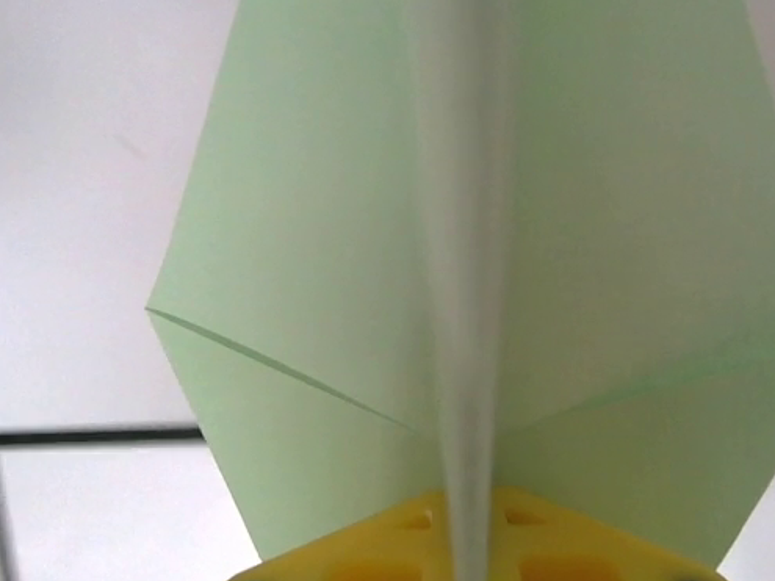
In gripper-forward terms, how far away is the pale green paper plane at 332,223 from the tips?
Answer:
around 1.5 inches
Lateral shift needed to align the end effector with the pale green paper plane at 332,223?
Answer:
1.0 inches left
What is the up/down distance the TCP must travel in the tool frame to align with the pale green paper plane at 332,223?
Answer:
1.3 inches up
